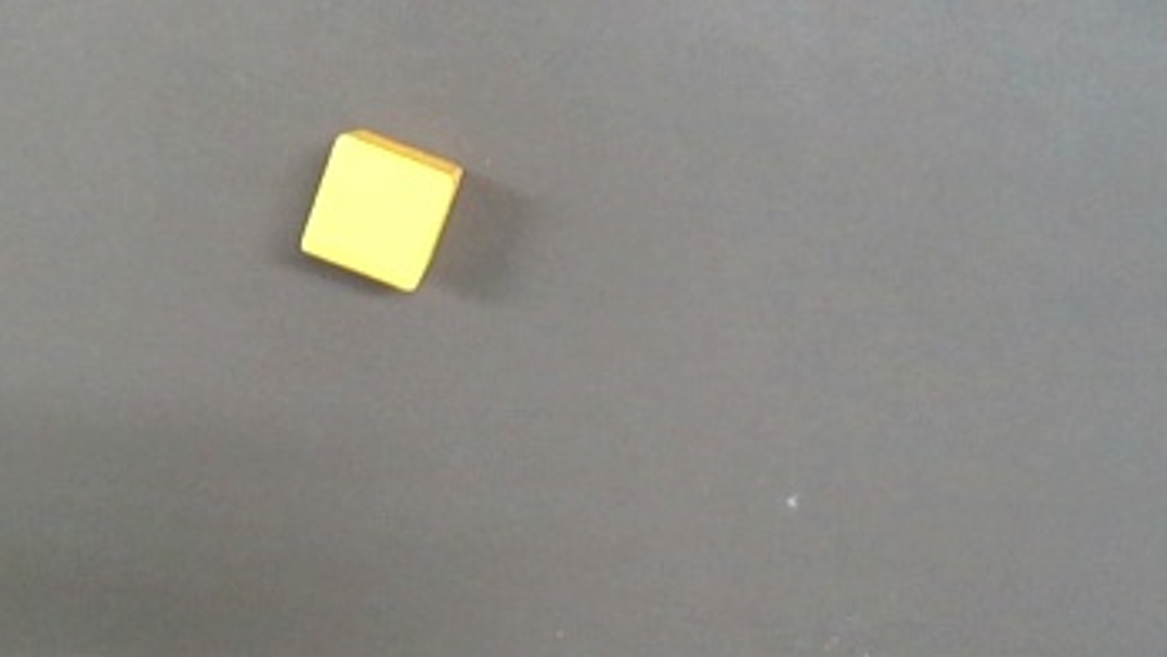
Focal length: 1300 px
the yellow block located at 377,216 how wide
Use millimetres. Roughly is fine.
=> 53 mm
